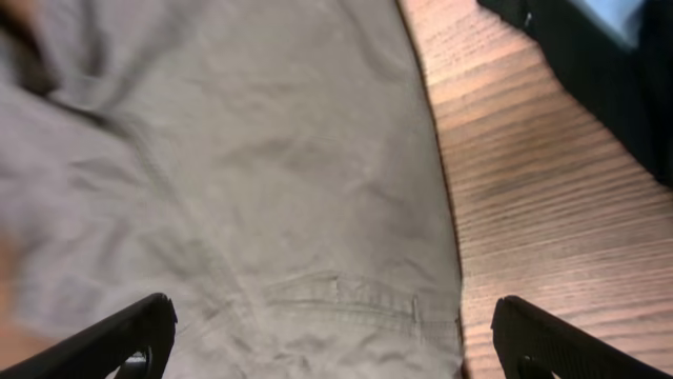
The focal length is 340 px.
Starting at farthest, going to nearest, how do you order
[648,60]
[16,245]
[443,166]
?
[16,245]
[443,166]
[648,60]

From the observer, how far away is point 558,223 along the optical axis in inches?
7.71

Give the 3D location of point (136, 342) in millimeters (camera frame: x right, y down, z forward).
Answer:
(-45, 35, 77)

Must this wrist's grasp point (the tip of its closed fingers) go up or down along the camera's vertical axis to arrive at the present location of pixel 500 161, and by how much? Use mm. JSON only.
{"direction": "up", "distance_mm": 50}

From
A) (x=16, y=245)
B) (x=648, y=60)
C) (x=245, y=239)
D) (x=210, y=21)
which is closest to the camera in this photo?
(x=648, y=60)

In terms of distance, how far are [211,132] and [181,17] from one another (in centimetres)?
8.7

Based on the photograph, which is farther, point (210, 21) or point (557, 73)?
point (210, 21)

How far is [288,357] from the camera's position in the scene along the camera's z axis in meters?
0.312

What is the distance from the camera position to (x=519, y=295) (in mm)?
218

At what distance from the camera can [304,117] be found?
240 millimetres

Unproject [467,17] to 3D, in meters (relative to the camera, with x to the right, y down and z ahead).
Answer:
(0.072, -0.092, 0.183)

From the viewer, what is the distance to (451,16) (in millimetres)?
186

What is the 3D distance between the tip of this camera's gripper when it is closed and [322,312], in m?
0.205

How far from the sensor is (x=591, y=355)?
61 millimetres

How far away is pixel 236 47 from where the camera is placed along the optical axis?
244 millimetres

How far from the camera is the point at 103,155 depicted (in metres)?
0.340

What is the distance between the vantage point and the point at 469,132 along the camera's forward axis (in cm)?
20.0

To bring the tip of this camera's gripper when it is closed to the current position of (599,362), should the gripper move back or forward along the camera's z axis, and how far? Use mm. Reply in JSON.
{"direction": "back", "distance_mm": 36}

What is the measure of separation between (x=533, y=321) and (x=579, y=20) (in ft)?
0.500

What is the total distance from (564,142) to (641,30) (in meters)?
0.057

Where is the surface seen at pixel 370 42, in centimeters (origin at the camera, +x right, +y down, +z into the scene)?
(2.3, -8.8, 20.7)

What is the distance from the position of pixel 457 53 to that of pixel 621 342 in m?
0.197

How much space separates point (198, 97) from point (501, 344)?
0.263 metres

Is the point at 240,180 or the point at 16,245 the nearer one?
the point at 240,180

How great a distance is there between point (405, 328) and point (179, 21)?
0.946 ft

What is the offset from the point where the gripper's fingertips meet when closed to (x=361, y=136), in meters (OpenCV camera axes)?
(0.019, -0.069, 0.133)

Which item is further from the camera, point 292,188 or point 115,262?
point 115,262
